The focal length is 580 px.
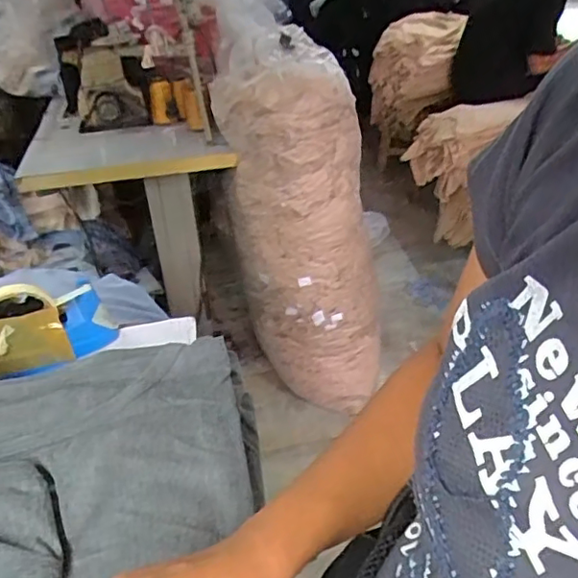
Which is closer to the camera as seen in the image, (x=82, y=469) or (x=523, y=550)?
(x=523, y=550)

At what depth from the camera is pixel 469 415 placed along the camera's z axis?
0.231m

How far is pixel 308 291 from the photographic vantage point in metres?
1.547

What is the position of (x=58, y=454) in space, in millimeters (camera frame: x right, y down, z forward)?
(-176, 126, 440)

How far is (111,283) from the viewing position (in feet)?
3.379

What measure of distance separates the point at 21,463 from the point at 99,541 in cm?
8.2

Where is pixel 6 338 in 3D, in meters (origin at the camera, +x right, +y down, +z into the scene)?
(-0.315, 0.055, 0.645)

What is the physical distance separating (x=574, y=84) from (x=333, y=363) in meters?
1.496

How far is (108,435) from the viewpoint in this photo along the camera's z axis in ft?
1.474

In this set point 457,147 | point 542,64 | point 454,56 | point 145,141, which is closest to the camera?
point 145,141

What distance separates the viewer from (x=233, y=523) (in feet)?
1.411

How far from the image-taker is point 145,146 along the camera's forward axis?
145.5cm

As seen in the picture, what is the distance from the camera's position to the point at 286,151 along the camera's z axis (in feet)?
4.368

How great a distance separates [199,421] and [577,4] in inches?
93.93

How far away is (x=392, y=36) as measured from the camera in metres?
2.341

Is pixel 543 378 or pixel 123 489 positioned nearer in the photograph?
pixel 543 378

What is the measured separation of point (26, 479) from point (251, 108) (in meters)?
1.043

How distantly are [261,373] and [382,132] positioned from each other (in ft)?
4.248

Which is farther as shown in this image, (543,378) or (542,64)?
(542,64)

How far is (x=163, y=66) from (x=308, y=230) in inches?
22.52

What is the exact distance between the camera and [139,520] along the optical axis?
0.420m

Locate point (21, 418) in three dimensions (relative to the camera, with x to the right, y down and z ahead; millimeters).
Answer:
(-213, 103, 462)

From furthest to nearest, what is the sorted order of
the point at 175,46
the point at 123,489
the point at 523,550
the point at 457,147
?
the point at 457,147, the point at 175,46, the point at 123,489, the point at 523,550
